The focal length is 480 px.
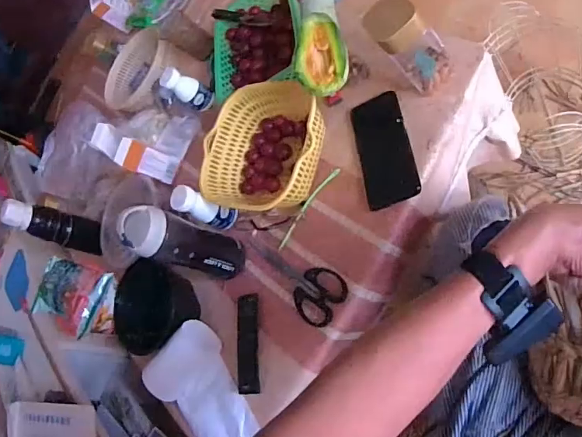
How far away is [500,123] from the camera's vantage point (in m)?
0.645

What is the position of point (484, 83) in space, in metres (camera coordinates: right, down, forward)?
(0.269, -0.183, 0.604)

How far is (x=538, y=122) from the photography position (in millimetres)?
913

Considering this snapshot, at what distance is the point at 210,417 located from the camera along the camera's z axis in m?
0.685

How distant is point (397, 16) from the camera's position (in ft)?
1.664

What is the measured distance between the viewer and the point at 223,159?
2.445 ft

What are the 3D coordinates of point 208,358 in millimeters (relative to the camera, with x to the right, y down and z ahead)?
(-124, 212, 690)

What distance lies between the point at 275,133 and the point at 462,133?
287 mm

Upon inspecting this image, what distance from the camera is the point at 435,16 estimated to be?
1143 millimetres

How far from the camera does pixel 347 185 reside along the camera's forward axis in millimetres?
651

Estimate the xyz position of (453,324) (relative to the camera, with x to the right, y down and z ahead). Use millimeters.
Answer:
(110, 73, 307)

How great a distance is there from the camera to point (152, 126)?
3.089 ft

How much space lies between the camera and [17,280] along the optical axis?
1008 millimetres
